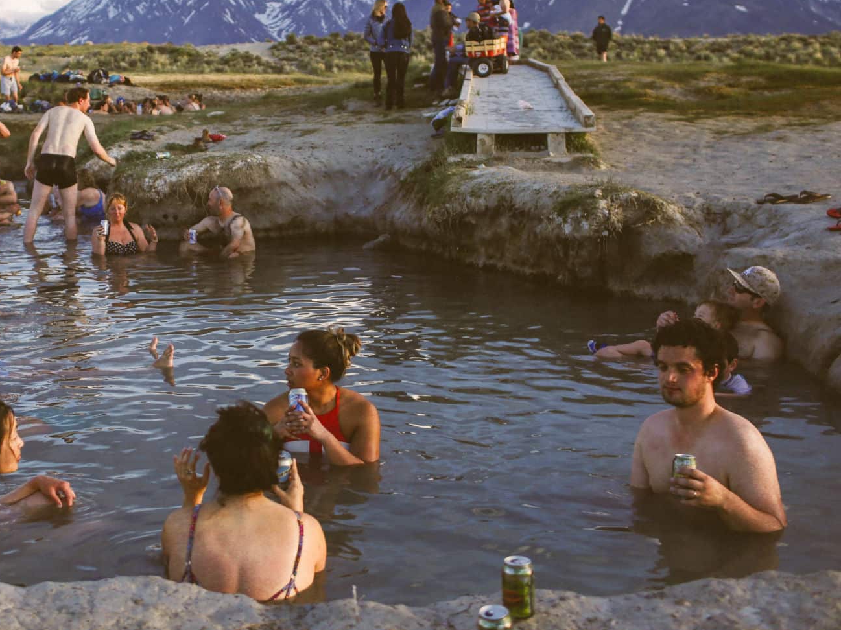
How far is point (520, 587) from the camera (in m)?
4.082
